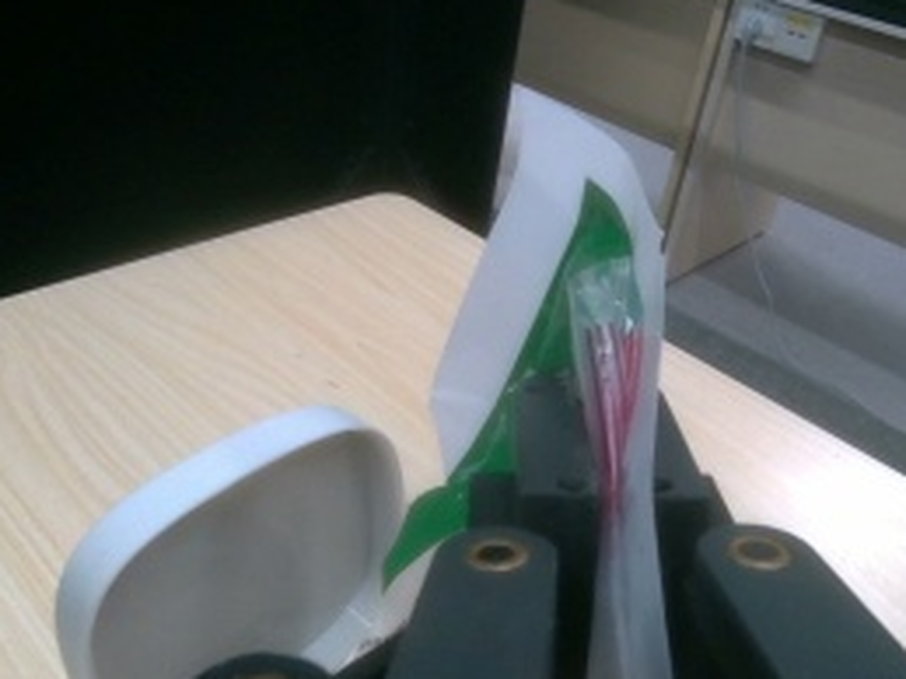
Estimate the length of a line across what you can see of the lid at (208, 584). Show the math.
Actual size: about 8.1 cm
Edges: (60, 649), (403, 500)
Size in the image = sqrt((403 - 60)^2 + (649 - 500)^2) = 374 px
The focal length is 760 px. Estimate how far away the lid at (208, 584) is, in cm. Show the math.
Depth = focal length * actual size / size in the image = 760 * 8.1 / 374 = 16.5 cm
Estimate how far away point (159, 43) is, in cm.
87.2
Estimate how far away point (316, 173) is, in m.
1.164
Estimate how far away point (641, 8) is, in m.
1.637
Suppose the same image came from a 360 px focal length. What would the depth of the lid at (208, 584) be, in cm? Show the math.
Depth = focal length * actual size / size in the image = 360 * 8.1 / 374 = 7.8 cm
